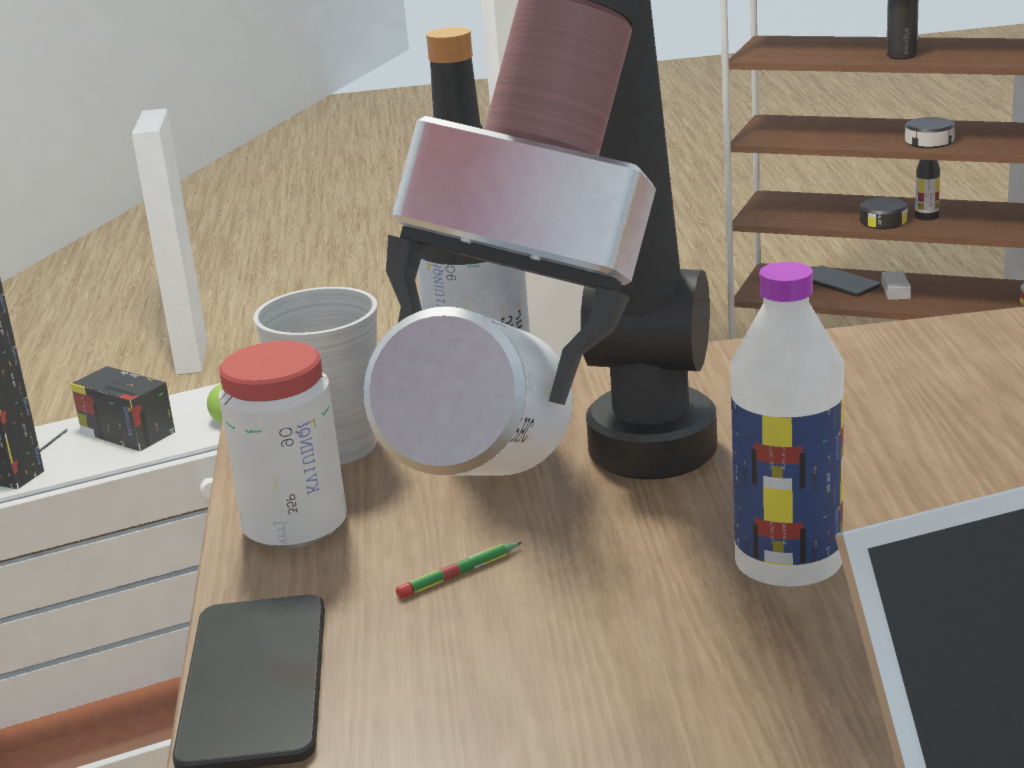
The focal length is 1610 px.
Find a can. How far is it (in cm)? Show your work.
Location: (464, 395)
Edges: (468, 310), (468, 475)
Apparent span = 475 − 310 = 165 px
True span ≈ 7.2 cm
Distance = focal length × true span ÷ apparent span = 1610 × 7.2 ÷ 165 = 70.3 cm
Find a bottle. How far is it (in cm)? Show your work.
Location: (787, 437)
Edges: (787, 262), (787, 585)
Apparent span = 585 − 262 = 323 px
True span ≈ 19.8 cm
Distance = focal length × true span ÷ apparent span = 1610 × 19.8 ÷ 323 = 98.7 cm
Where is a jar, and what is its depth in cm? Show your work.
Location: (282, 444)
Edges: (267, 342), (295, 546)
Apparent span = √((295 − 267)² + (546 − 342)²) = 206 px
True span ≈ 13.6 cm
Distance = focal length × true span ÷ apparent span = 1610 × 13.6 ÷ 206 = 106.3 cm
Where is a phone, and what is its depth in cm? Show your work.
Location: (253, 684)
Edges: (187, 677), (319, 685)
Apparent span = √((319 − 187)² + (685 − 677)²) = 132 px
True span ≈ 7.9 cm
Distance = focal length × true span ÷ apparent span = 1610 × 7.9 ÷ 132 = 96.4 cm
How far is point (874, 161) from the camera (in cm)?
433.3
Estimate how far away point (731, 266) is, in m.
3.059
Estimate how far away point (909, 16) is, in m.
2.787
